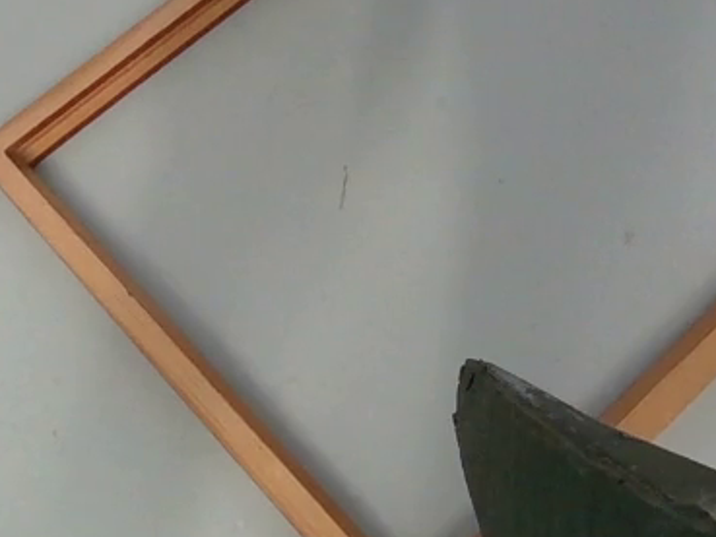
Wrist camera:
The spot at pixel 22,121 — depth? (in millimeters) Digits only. 431
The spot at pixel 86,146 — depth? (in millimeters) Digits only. 443
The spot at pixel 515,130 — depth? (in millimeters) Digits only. 450
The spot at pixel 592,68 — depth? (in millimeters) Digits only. 466
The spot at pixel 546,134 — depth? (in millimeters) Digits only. 449
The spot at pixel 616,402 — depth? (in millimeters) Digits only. 392
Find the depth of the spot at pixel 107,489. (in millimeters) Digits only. 370
